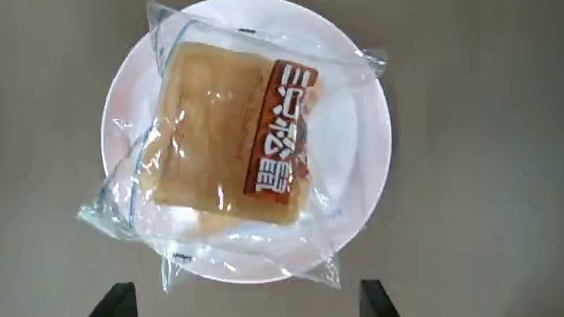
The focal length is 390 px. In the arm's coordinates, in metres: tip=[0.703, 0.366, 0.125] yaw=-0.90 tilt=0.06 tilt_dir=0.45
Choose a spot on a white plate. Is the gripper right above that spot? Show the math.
White plate: at (371, 136)
Going straight down, the gripper lands at: (258, 221)
Offset right in the image ≈ 0.073 m
Offset up in the image ≈ 0.057 m
Image right, in the arm's axes = (cos(yaw), sin(yaw)) = (cos(-0.90), sin(-0.90)) = (0.622, -0.783)
Image up, in the arm's axes = (-sin(yaw), cos(yaw)) = (0.783, 0.622)
Move = offset right × image right + offset up × image up = 0.073 × (0.622, -0.783) + 0.057 × (0.783, 0.622) = (0.090, -0.022) m
Target = tip + move = (0.703, 0.366) + (0.090, -0.022) = (0.793, 0.344) m
Length of the move = √(0.090² + (-0.022)²) = 0.093 m
Lined up (within 0.02 m)? 0.093 ≥ 0.02, so no
